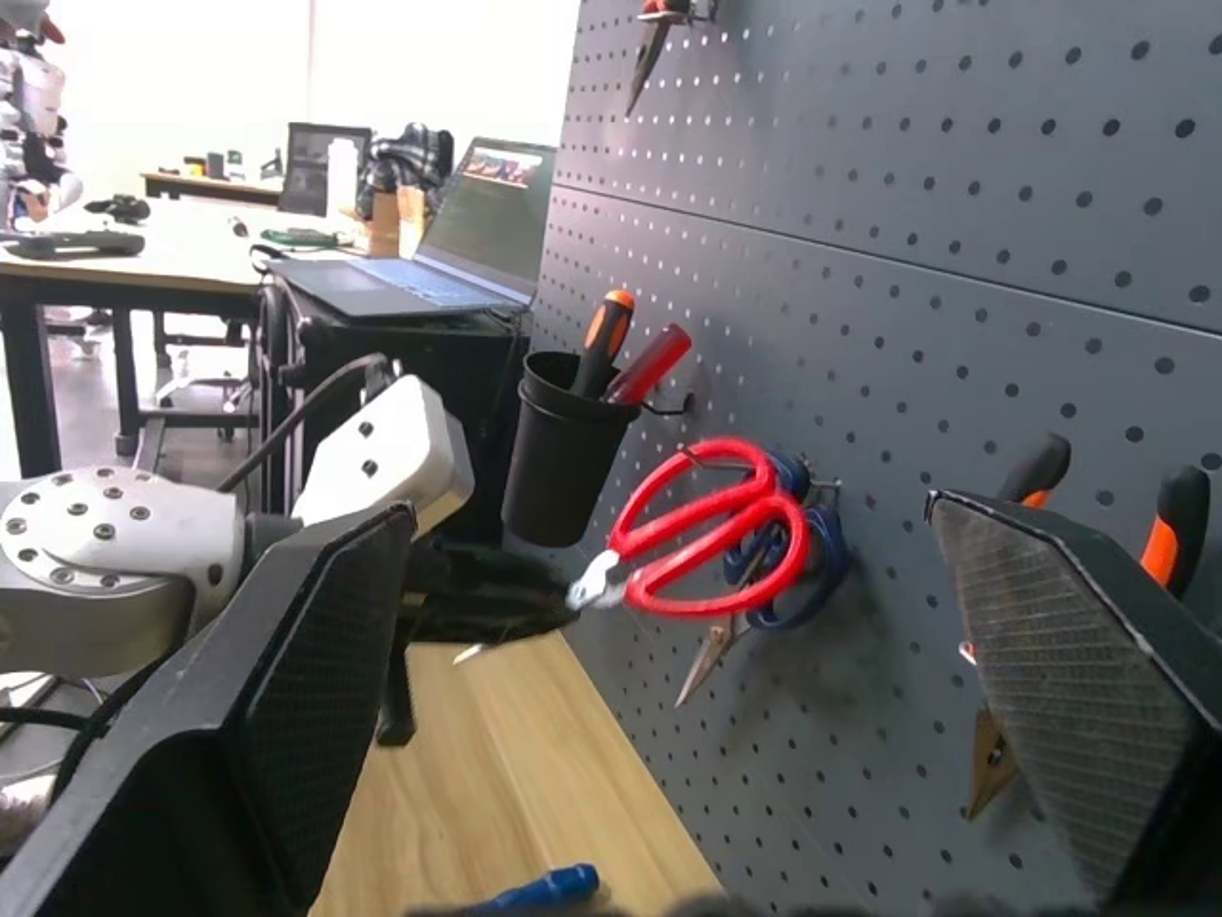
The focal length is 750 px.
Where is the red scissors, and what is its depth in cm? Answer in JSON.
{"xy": [753, 505], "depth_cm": 34.6}
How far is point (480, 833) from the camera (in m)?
0.470
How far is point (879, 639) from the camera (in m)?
0.346
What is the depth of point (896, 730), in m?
0.339
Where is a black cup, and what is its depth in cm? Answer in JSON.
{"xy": [569, 434], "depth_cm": 46.8}
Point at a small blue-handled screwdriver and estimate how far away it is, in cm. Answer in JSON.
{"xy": [566, 887], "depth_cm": 43.0}
